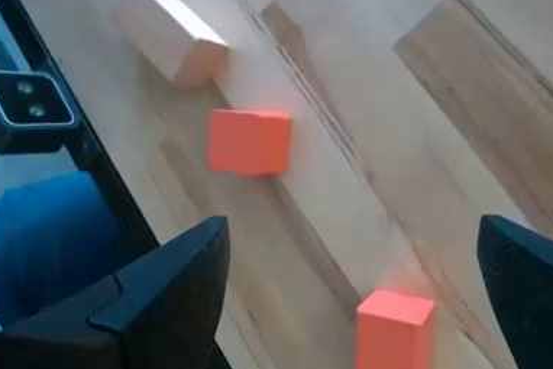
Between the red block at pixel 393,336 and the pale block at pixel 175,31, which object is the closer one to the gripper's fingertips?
red block
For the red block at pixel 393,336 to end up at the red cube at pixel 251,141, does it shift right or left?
left
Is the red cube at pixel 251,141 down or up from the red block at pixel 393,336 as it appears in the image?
up
